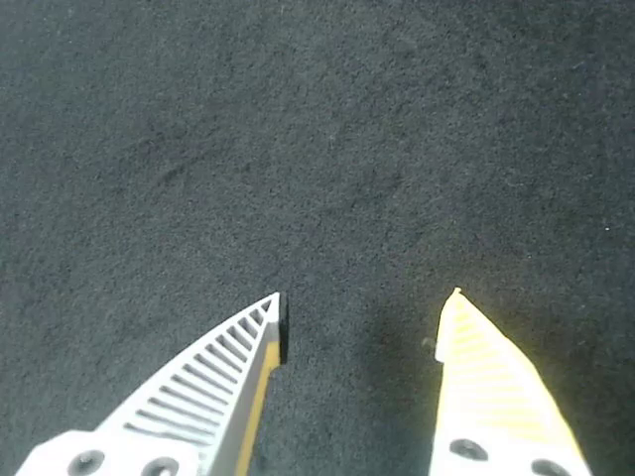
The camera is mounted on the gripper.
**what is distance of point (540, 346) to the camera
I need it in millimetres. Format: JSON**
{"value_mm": 141}

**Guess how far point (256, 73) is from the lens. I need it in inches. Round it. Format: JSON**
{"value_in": 7}

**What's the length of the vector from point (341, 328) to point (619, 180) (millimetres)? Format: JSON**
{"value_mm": 103}

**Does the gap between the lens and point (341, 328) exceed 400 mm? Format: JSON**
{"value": false}

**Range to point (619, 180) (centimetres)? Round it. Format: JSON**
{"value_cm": 15}

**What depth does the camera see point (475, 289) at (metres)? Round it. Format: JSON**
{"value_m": 0.15}

